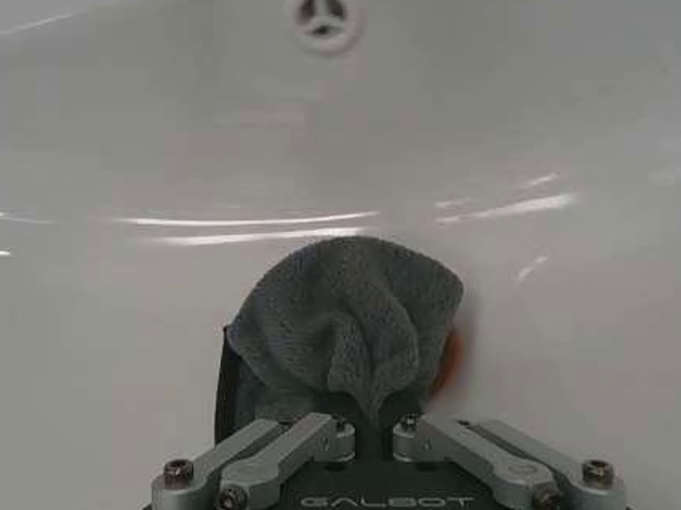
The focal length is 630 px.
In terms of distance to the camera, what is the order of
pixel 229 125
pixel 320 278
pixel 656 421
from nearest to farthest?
pixel 320 278 → pixel 656 421 → pixel 229 125

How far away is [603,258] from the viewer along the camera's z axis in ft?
0.789

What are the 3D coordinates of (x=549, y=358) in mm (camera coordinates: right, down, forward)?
(79, 40, 237)

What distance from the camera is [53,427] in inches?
10.44

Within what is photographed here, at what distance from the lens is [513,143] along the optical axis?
0.260m

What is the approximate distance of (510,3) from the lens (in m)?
0.227

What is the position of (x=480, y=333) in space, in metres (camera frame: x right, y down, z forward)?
(0.056, 0.032, 0.251)

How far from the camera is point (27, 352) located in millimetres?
274

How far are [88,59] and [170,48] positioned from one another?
0.117 feet

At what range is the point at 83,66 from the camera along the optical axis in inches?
10.14

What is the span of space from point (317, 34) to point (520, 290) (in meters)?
0.129

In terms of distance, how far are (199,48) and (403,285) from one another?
0.129m

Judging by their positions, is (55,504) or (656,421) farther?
(55,504)

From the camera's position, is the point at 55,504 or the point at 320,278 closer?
the point at 320,278

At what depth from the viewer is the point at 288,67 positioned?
0.829 ft

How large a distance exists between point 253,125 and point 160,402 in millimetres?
125

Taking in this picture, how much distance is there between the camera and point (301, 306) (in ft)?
0.636

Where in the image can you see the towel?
(342, 322)
